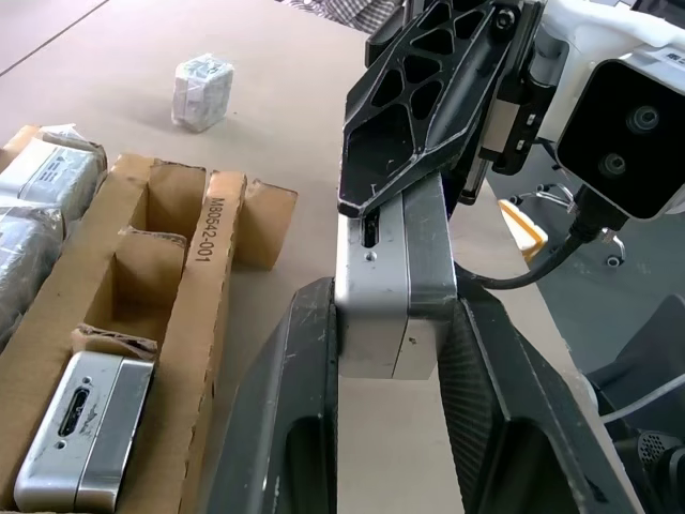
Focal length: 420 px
**Question:** Say which is nearer to the lens: the spot at (106, 34) or the spot at (112, 436).
**Answer:** The spot at (112, 436).

**Question:** Say which is nearer to the lens: the spot at (409, 270) or the spot at (277, 218).
**Answer:** The spot at (409, 270).

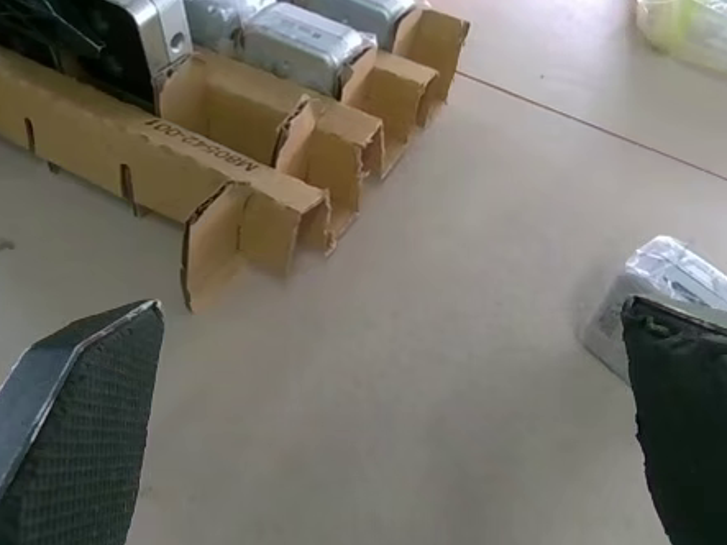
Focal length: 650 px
**Question:** Say which is nearer to the lens: the spot at (473, 210) or the spot at (82, 143).
**Answer:** The spot at (82, 143).

**Question:** Say which is nearer to the lens: the spot at (576, 187) or the spot at (355, 452).
**Answer:** The spot at (355, 452).

